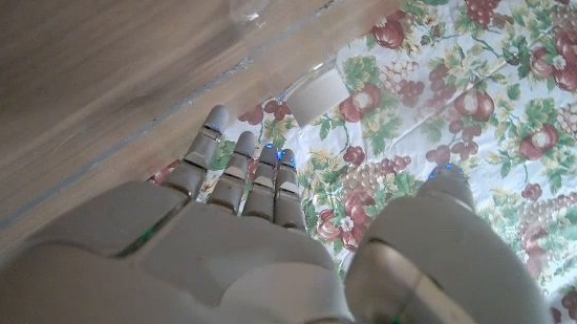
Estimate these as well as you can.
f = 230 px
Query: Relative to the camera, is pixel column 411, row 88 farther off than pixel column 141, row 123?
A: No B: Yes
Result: B: Yes
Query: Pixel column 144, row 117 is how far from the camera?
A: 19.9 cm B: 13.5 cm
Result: A: 19.9 cm
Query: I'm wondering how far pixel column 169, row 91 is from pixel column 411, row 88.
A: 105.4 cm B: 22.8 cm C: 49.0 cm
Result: C: 49.0 cm
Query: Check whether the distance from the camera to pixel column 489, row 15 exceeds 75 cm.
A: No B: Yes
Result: A: No
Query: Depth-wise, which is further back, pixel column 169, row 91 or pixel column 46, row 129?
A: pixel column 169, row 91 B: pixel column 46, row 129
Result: A: pixel column 169, row 91
